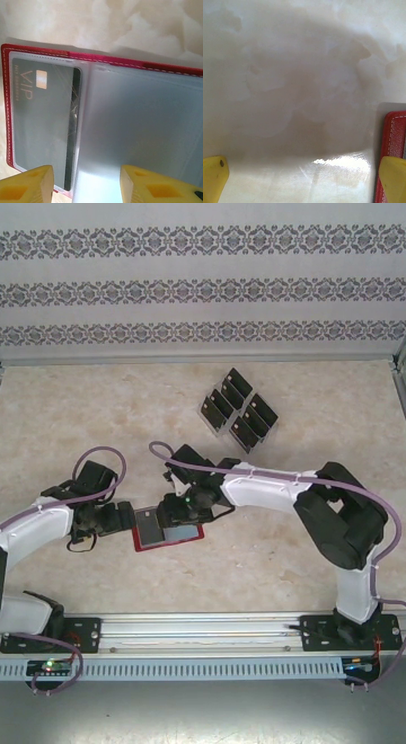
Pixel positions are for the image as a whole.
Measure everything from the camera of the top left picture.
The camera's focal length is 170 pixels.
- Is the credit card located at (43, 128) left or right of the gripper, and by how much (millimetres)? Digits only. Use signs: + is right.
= -29
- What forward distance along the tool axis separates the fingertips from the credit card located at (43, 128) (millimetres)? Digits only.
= 34
